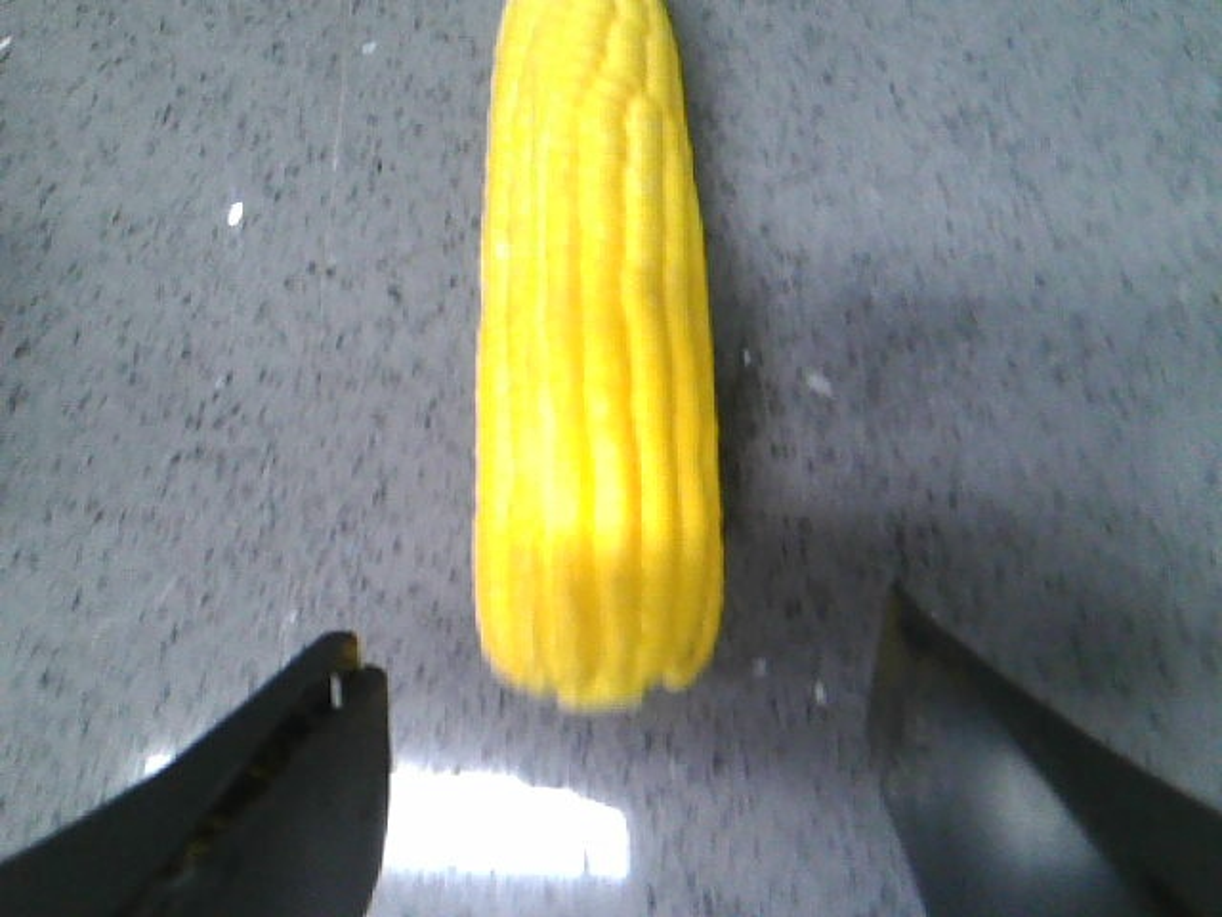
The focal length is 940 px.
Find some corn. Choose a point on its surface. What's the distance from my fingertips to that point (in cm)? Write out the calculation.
Where the fingertips would meet: pixel (629, 694), depth ≈ 11.7 cm
Corn: pixel (596, 545), depth ≈ 18.0 cm
Forward = object depth − fingertip depth = 18.0 − 11.7 = 6.3 cm
Right of the fingertips ≈ -0.5 cm
Down from the fingertips ≈ -1.1 cm
Total distance = √(forward² + right² + down²) = √(6.3² + (-0.5)² + (-1.1)²) = 6.4 cm
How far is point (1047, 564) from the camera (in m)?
0.218
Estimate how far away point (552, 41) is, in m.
0.204
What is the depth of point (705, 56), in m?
0.247
